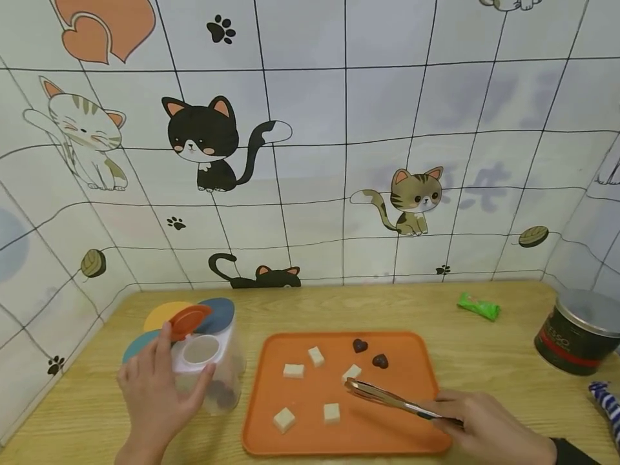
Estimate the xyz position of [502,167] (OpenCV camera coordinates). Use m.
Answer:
(0.371, -0.138, 0.563)

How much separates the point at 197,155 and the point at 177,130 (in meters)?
0.05

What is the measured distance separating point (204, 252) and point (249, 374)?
280 millimetres

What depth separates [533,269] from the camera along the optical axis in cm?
67.5

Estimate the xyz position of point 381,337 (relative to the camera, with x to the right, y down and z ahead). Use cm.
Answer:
(13.4, 22.0, 56.5)

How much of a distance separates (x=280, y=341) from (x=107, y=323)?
371mm

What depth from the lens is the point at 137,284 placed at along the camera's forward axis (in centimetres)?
73.5

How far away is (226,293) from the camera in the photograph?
74.6 cm

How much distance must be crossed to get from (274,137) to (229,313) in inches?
12.27

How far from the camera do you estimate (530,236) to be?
62.6cm

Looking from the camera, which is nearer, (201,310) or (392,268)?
(201,310)

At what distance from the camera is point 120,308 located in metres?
0.70

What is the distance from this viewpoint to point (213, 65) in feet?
1.44

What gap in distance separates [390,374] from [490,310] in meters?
0.27

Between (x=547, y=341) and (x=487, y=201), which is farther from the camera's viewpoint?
(x=487, y=201)

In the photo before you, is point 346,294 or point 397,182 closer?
point 397,182

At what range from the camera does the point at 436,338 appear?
0.57 meters

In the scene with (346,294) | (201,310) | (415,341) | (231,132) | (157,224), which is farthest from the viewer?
(346,294)

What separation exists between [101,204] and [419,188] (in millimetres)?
597

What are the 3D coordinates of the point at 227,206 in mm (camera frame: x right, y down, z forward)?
(-148, -53, 571)

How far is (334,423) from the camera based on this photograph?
444mm

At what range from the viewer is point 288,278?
2.349ft

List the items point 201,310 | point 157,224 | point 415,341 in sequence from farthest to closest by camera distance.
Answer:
point 157,224
point 415,341
point 201,310
